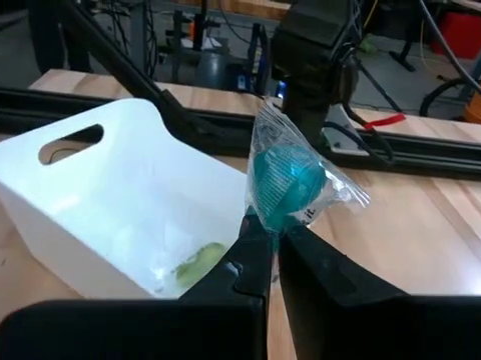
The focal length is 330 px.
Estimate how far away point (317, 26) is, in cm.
31.0
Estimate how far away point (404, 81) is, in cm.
326.8
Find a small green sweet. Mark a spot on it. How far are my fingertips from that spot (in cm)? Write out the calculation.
Where the fingertips would meet: pixel (281, 233), depth: about 10.9 cm
Small green sweet: pixel (200, 263), depth: about 24.8 cm
Ahead = object depth - fingertip depth = 24.8 - 10.9 = 13.9 cm
Right of the fingertips: about -4.8 cm
Down from the fingertips: about 4.6 cm
Total distance = sqrt(ahead^2 + right^2 + down^2) = sqrt(13.9^2 + (-4.8)^2 + 4.6^2) = 15.4 cm
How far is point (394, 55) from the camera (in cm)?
394.6
